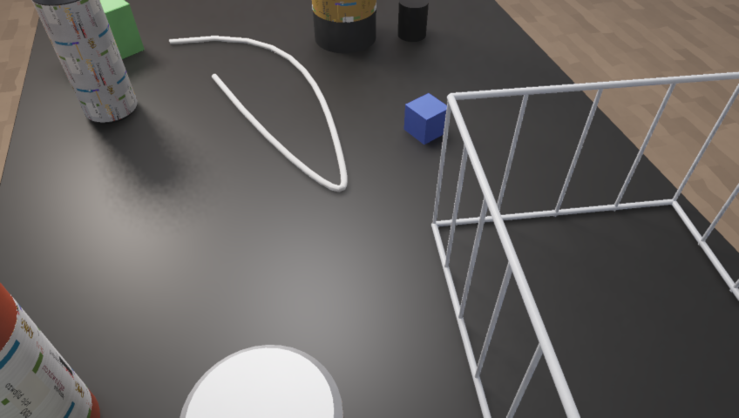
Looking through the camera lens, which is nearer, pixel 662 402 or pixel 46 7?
pixel 662 402

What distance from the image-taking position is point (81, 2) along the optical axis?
478 millimetres

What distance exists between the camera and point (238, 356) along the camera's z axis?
0.872ft

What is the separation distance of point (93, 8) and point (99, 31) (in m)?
0.02

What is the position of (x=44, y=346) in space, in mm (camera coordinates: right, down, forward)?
(-176, 74, 297)

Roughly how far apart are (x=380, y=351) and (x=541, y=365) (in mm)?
112

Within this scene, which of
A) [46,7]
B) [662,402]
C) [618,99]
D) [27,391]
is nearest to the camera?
[27,391]

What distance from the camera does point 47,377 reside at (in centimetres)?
29.7

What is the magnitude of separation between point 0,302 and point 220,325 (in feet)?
0.53

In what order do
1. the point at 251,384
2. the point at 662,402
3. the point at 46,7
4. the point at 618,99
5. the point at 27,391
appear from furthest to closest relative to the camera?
the point at 618,99
the point at 46,7
the point at 662,402
the point at 27,391
the point at 251,384

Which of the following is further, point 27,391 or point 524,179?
point 524,179

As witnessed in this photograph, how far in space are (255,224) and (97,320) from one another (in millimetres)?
141

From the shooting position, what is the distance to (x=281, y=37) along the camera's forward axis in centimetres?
68.4

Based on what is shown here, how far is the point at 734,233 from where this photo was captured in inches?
54.72

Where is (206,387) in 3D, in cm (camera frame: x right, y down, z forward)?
(-7.5, 8.3, 25.5)

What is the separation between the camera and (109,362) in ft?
1.26

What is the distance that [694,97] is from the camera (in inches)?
70.54

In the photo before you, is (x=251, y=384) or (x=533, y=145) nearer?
(x=251, y=384)

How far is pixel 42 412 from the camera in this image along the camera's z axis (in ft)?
0.98

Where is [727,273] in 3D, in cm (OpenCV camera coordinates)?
(27.9, 5.1, 42.9)

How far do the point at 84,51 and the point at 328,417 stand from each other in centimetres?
42.6

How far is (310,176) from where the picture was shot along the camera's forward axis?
50.7 cm

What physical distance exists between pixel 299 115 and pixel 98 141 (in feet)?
0.66
